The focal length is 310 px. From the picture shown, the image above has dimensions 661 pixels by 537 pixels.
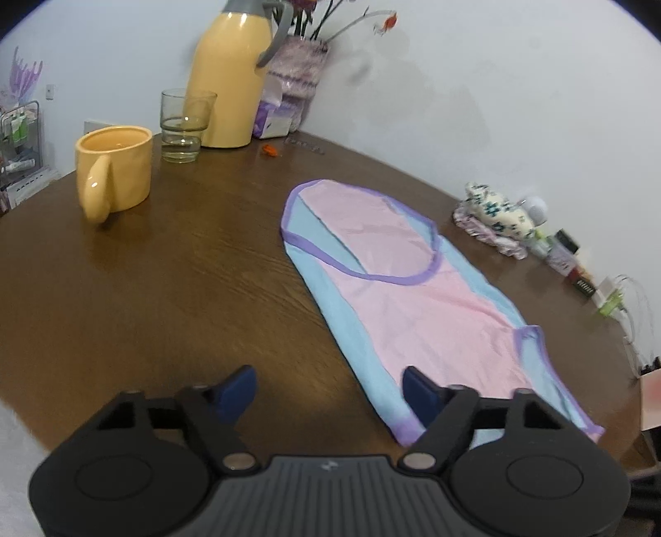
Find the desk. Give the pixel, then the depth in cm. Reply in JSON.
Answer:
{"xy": [165, 289], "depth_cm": 22.8}

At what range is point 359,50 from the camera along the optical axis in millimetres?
548

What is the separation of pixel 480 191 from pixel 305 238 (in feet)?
1.34

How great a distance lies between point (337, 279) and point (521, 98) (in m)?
0.68

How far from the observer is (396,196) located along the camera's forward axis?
0.55 metres

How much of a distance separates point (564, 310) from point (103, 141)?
0.82 m

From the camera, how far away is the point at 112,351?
17.4cm

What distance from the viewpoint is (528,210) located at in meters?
0.62

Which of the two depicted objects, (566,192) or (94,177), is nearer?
(94,177)

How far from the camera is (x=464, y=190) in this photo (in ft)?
2.31

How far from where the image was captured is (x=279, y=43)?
340mm

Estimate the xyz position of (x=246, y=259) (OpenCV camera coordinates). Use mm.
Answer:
(-81, -39, 286)

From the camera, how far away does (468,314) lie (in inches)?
13.44

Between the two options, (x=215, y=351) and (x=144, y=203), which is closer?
(x=215, y=351)

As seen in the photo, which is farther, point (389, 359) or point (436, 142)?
point (436, 142)

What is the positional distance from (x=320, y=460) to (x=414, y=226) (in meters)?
0.45

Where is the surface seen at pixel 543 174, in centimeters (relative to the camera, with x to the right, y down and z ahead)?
(55.6, -32.5, 60.9)

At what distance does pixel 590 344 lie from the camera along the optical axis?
45.0cm
